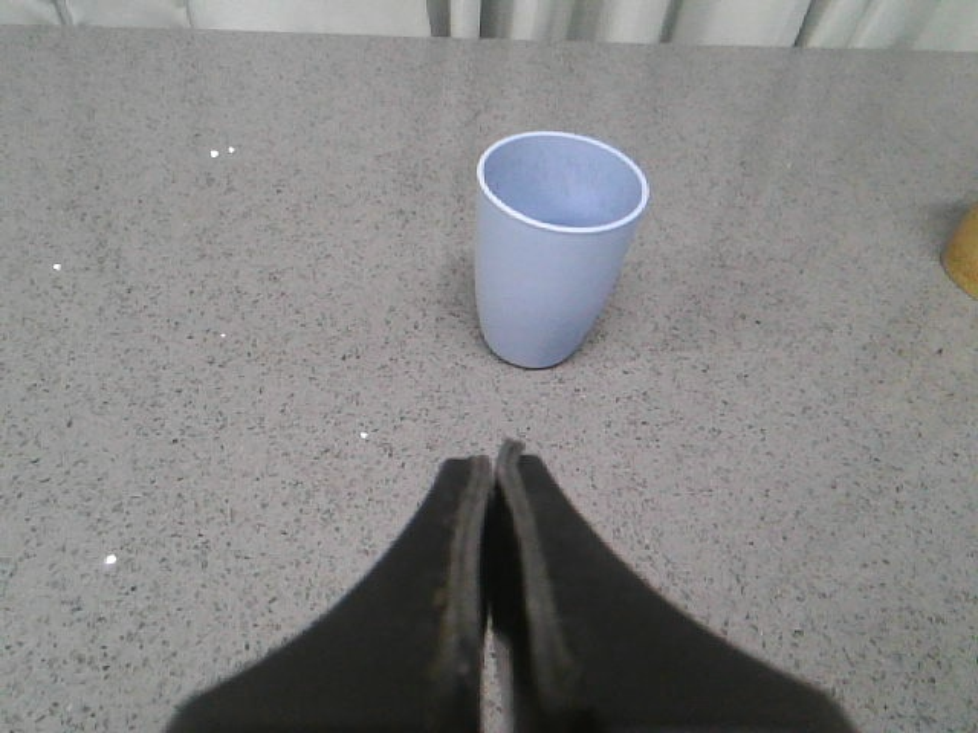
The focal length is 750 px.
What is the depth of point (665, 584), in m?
0.322
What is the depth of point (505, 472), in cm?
11.3
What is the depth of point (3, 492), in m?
0.318
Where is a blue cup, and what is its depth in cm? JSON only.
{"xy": [561, 197], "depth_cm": 39.0}
